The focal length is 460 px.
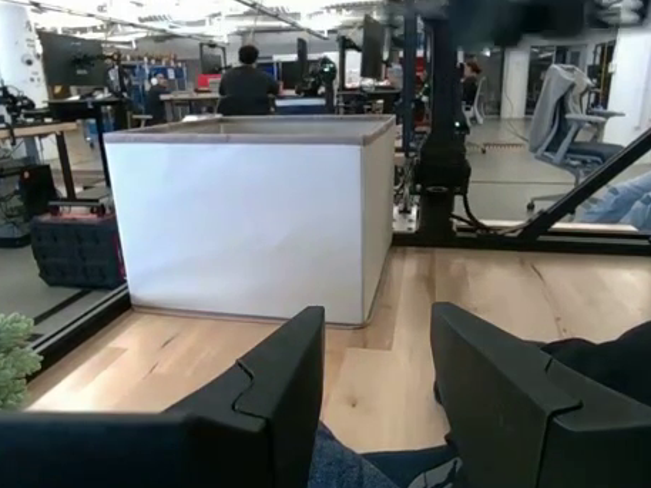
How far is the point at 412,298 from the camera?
0.58 meters

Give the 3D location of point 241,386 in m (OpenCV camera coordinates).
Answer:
(-0.012, 0.020, 0.066)

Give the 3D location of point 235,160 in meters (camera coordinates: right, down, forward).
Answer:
(-0.090, -0.085, 0.468)

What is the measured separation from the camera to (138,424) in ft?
0.12

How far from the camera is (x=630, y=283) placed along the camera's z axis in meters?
0.61

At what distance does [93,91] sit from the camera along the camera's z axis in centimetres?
446.4

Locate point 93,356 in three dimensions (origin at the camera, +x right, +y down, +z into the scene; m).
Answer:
(-0.235, 0.114, 0.471)

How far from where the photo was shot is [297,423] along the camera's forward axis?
7.1 centimetres

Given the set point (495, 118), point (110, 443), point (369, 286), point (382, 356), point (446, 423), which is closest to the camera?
point (110, 443)

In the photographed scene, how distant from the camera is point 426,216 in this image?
751mm

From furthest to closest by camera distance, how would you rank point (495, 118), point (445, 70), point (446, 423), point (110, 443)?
point (495, 118) > point (445, 70) > point (446, 423) > point (110, 443)

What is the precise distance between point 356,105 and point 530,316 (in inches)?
108.21

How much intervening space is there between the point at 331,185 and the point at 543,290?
0.33 meters

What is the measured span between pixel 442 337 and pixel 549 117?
11.699ft

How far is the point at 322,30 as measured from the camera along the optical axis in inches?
176.45

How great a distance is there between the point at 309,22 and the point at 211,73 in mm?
1124

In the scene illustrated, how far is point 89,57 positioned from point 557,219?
477.2 centimetres

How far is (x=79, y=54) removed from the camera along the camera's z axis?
4.28 metres

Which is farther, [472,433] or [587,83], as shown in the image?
[587,83]

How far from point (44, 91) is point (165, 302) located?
15.558ft

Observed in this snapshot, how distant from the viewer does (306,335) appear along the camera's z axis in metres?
0.09

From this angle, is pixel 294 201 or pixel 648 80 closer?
pixel 294 201

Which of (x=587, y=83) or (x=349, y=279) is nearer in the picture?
(x=349, y=279)
